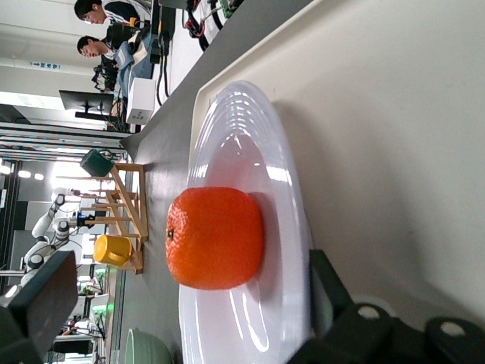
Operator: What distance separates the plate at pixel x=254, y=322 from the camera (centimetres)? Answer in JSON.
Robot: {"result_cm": 23.3}
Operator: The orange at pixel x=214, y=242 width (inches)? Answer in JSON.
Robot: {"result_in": 2.2}
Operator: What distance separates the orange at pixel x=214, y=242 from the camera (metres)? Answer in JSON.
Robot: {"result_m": 0.215}
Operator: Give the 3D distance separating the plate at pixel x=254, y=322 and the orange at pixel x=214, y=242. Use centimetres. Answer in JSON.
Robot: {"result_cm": 6.2}
